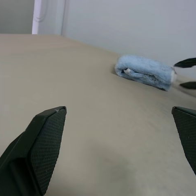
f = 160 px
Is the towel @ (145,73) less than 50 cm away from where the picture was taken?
yes
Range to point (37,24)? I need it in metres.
0.865 m
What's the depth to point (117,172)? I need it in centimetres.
15.0 cm
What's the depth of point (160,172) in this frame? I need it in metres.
0.161 m
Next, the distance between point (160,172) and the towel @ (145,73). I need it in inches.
11.4 in
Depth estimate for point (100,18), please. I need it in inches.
31.6 in
